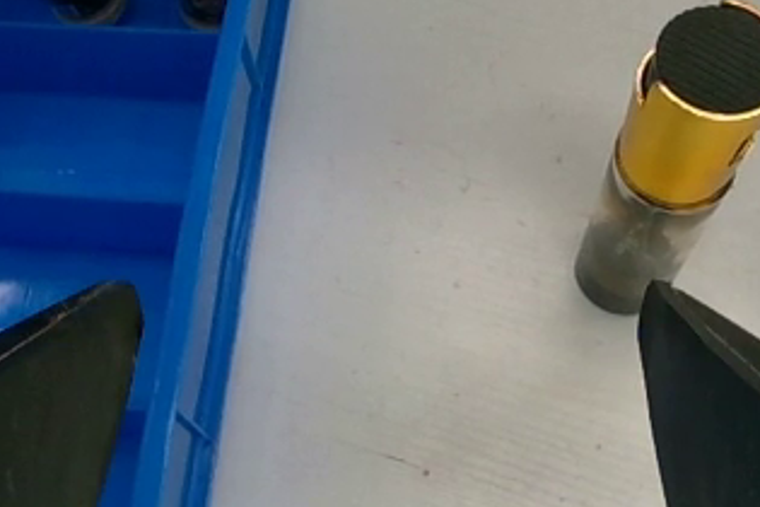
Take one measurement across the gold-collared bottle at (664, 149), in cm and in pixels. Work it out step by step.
Physical size: about 4.2 cm
Endpoints: (623, 125), (729, 188)
Size in the image = sqrt((729 - 623)^2 + (188 - 125)^2) = 123 px
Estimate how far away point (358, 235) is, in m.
0.437
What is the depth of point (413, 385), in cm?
40.6
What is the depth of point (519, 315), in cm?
41.9
